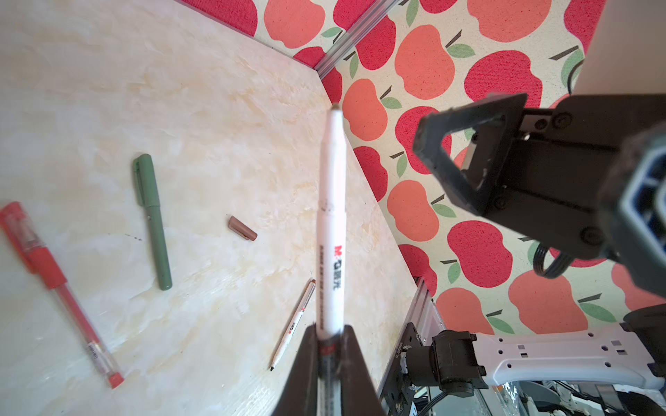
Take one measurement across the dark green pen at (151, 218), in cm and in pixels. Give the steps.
True size ≈ 13.5 cm
Edges: (141, 155), (163, 290)
Size in the image = √((163 − 141)² + (290 − 155)²) = 137 px
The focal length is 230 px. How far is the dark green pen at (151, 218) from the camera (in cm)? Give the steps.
Depth = focal length × true size ÷ size in the image = 230 × 13.5 ÷ 137 = 22.7 cm
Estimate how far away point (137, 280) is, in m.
0.22
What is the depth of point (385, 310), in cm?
51.8
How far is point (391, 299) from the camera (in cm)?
55.6
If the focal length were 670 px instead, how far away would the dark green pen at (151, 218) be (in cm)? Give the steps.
Depth = focal length × true size ÷ size in the image = 670 × 13.5 ÷ 137 = 66.0 cm
